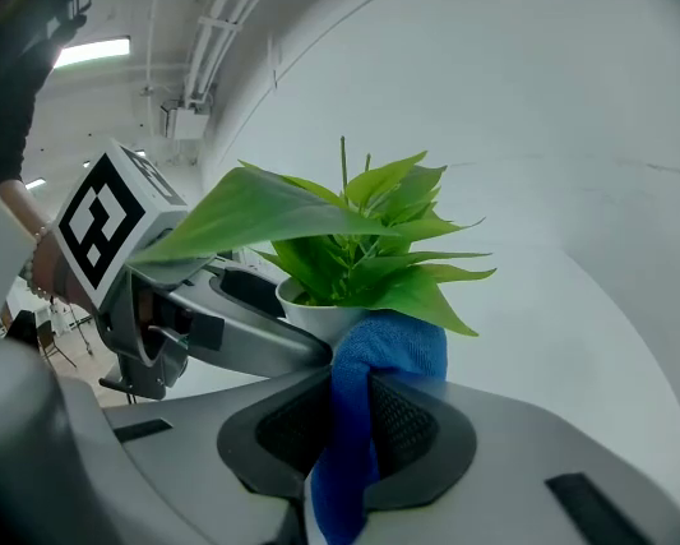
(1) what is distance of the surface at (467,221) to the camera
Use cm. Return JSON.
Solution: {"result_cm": 60.5}
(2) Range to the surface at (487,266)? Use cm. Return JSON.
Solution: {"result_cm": 56.5}
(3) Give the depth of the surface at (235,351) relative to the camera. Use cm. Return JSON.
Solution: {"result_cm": 9.7}
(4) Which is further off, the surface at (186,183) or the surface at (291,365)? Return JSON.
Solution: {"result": "surface at (186,183)"}
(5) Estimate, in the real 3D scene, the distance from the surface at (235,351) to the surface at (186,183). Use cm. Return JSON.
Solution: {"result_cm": 596.2}
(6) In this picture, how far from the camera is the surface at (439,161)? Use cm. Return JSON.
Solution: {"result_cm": 61.1}
